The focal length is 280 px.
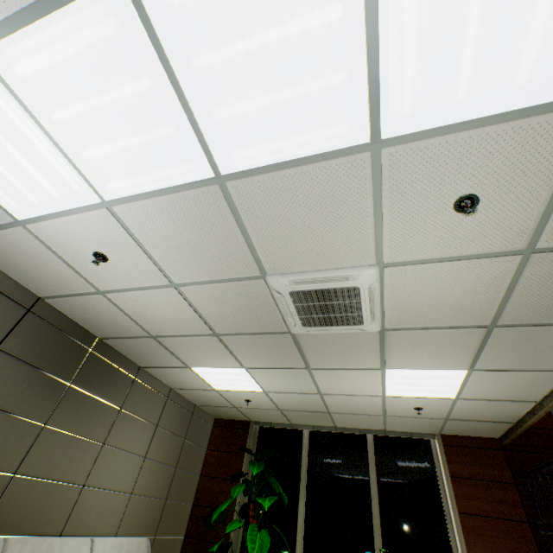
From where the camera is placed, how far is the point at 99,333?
403 centimetres

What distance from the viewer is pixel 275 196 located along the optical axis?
1913 millimetres

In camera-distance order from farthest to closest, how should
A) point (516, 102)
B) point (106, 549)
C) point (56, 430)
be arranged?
point (106, 549)
point (56, 430)
point (516, 102)

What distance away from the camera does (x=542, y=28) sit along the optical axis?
115 centimetres

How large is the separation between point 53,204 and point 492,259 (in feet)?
11.4

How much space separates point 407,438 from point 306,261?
5421 millimetres

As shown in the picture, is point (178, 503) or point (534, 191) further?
point (178, 503)

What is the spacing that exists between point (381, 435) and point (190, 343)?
184 inches

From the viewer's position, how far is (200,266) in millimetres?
2584

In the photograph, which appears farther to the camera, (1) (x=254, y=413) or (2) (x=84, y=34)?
(1) (x=254, y=413)

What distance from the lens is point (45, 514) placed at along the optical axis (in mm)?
3307

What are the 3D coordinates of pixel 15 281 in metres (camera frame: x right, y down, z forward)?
(-3.05, 0.06, 3.24)

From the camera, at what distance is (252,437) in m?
6.46

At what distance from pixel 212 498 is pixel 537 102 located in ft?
24.9

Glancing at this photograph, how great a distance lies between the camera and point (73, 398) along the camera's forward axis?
3.73 metres

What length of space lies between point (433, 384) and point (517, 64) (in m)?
3.73

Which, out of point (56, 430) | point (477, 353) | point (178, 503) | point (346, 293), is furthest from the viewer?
point (178, 503)

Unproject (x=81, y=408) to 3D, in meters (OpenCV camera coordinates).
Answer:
(-2.70, 1.82, 3.83)

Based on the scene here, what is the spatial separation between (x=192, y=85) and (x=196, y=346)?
322 centimetres

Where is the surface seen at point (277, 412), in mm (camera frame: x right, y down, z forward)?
(27, 2870, 5832)

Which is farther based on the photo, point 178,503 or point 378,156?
point 178,503

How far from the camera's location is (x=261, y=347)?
145 inches

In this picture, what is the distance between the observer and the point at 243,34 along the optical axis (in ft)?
4.22
